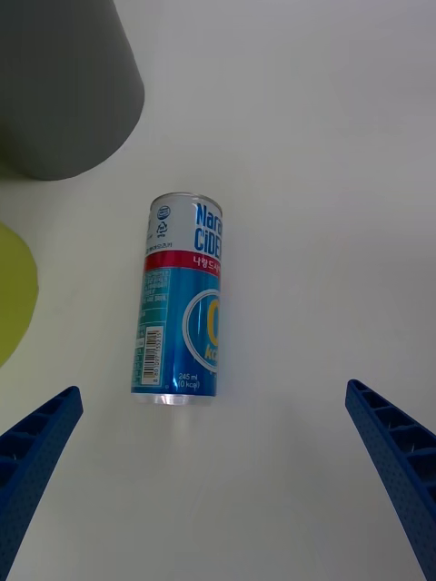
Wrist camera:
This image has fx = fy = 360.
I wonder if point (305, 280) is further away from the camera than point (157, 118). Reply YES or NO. NO
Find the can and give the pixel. (181, 296)
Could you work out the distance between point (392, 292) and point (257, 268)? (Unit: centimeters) 9.1 centimetres
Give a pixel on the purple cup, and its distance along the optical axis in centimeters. I don't see any purple cup in this image.
